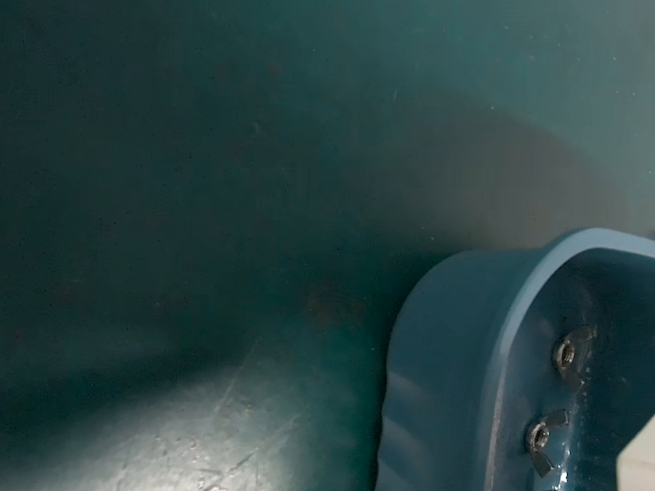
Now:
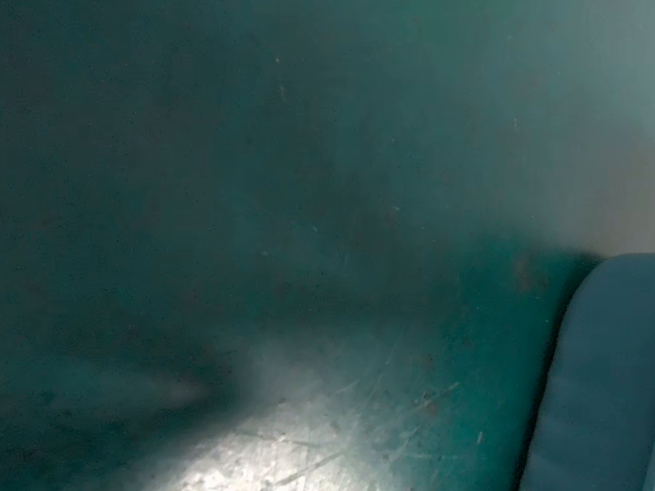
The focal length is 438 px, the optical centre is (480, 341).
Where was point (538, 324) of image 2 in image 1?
[358, 356]
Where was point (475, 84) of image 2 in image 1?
[166, 90]
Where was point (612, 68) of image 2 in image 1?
[402, 28]
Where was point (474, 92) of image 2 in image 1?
[167, 102]
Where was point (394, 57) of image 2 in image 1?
out of view
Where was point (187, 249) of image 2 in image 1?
out of view
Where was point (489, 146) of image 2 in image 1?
[218, 166]
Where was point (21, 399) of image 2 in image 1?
out of view
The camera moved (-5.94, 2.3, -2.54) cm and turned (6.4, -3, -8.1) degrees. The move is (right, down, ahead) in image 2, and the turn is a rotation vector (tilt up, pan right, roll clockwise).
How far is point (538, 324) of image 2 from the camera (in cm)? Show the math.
In image 1: (358, 356)
Lens distortion: small
With the camera's turn undone = (358, 356) rotated by (-6.4, 3, 8.1) degrees = (377, 389)
Parallax in x = 377 - 538 = -161 px
Pixels from centre = 377 - 480 = -103 px
Depth = (focal length · move right - pixels from centre · move ahead) / parallax = (438 · (-5.94) - (-103) · (-2.54)) / (-161) = (-2601.72 - 261.62) / (-161) = -2863.34 / (-161) = 17.8 cm
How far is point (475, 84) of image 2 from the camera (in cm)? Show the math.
In image 1: (166, 90)
Lens distortion: small, but non-square pixels can throw off triangulation
Depth by eye ≈ 13.9 cm
